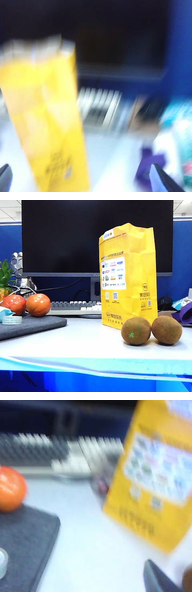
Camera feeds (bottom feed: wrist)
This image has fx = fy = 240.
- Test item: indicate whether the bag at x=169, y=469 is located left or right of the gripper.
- From what I can see, right.
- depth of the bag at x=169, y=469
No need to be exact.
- Roughly 16in.
